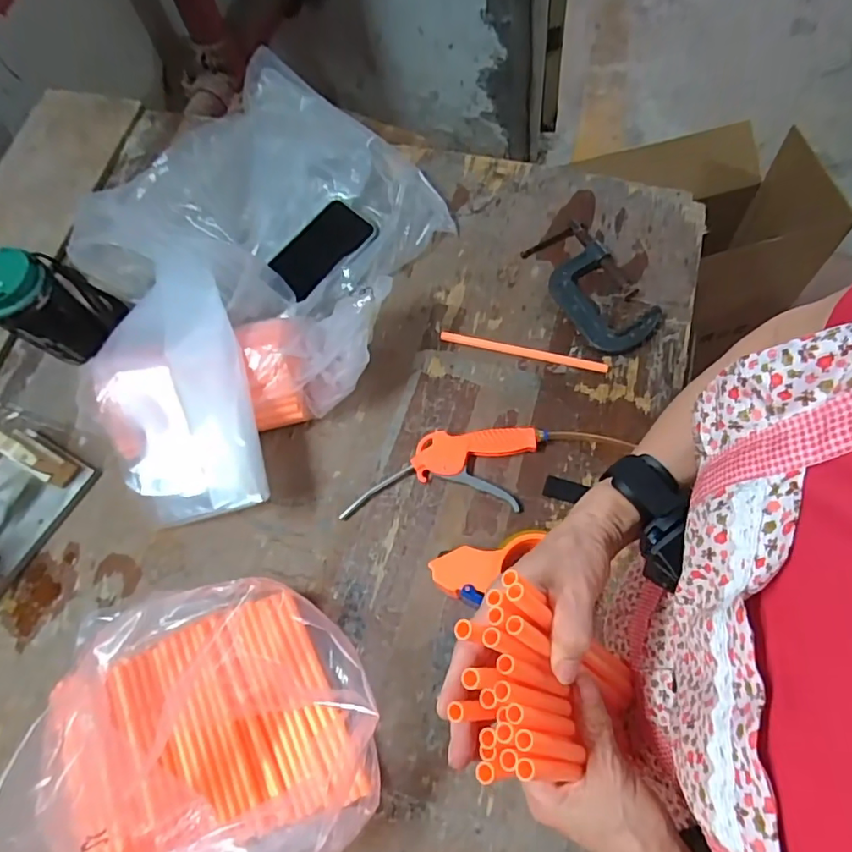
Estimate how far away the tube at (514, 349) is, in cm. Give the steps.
Endpoints: (439, 336), (609, 369)
Physical size ≈ 21.3 cm
Apparent size = √((609 - 439)² + (369 - 336)²) = 173 px
Focal length ≈ 550 px
Distance from the camera = focal length × physical size / apparent size = 550 × 21.3 / 173 = 67.7 cm
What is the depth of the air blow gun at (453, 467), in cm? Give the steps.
Endpoints: (339, 515), (522, 506)
Physical size ≈ 20.7 cm
Apparent size = √((522 - 339)² + (515 - 506)²) = 183 px
Distance from the camera = focal length × physical size / apparent size = 550 × 20.7 / 183 = 62.2 cm
